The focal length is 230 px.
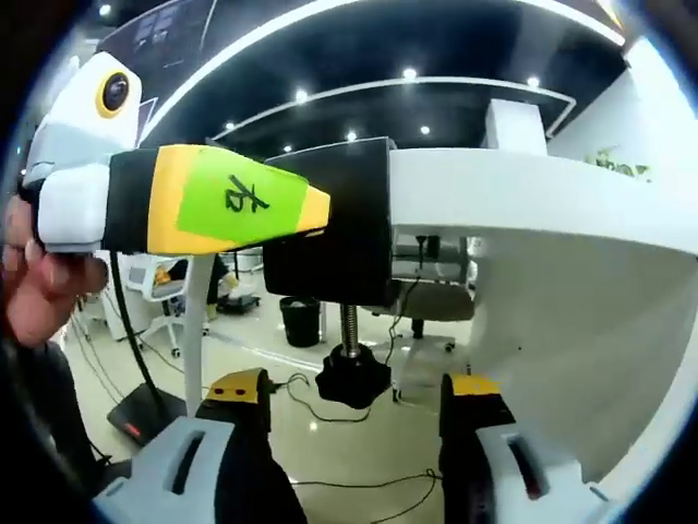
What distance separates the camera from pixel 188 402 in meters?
0.467

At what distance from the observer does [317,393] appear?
912 mm

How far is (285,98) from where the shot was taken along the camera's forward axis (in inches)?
109.55

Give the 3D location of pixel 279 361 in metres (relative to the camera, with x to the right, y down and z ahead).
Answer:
(-0.455, 0.564, 1.177)

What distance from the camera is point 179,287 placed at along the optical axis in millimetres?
1110

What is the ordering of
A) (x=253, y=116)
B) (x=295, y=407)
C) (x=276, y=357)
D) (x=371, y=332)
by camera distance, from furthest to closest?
1. (x=253, y=116)
2. (x=371, y=332)
3. (x=276, y=357)
4. (x=295, y=407)

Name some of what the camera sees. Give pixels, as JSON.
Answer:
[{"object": "white tabletop", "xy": [525, 191]}]

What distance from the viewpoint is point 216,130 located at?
3.273 m

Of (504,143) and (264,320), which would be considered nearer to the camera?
(264,320)

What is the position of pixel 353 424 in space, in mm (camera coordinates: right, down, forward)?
(-21, 617, 728)

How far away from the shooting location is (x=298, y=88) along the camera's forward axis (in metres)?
2.582

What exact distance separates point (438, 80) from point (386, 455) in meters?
3.544

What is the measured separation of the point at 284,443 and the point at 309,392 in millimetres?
322

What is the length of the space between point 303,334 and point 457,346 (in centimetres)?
98.1

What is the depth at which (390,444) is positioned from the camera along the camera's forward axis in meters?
0.616

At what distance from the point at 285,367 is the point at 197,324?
2.407ft

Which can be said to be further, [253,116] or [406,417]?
[253,116]

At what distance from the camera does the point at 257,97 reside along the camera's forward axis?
8.648 feet
